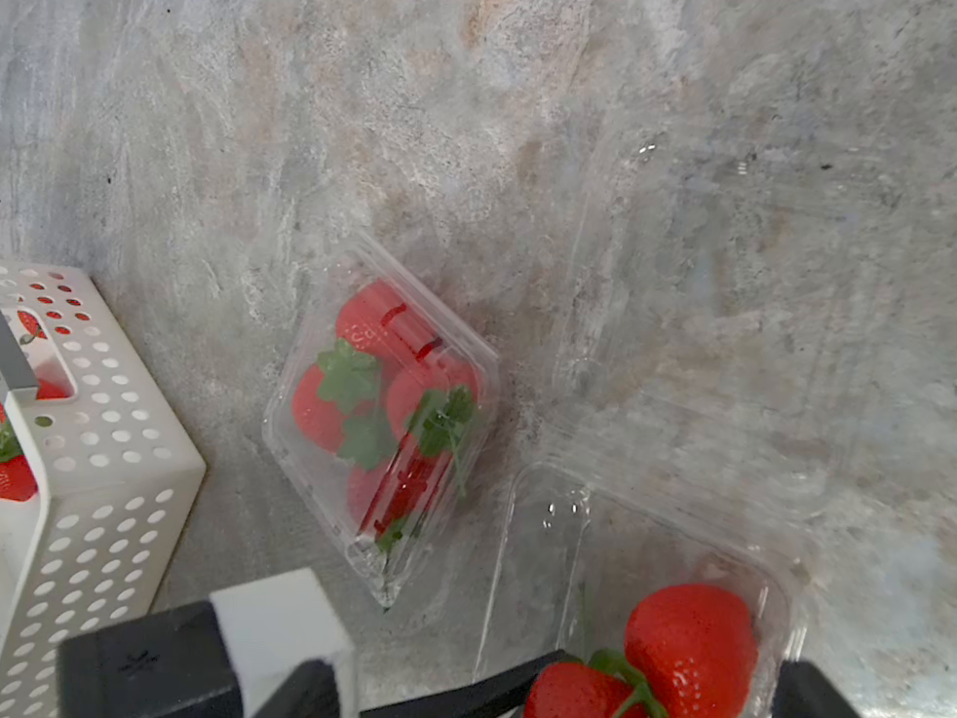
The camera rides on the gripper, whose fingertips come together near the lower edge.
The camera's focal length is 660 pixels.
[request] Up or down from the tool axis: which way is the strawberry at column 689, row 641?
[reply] Go down.
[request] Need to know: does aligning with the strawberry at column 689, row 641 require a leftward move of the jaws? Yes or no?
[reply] no
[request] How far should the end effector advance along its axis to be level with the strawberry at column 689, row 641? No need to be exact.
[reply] 7 centimetres more.
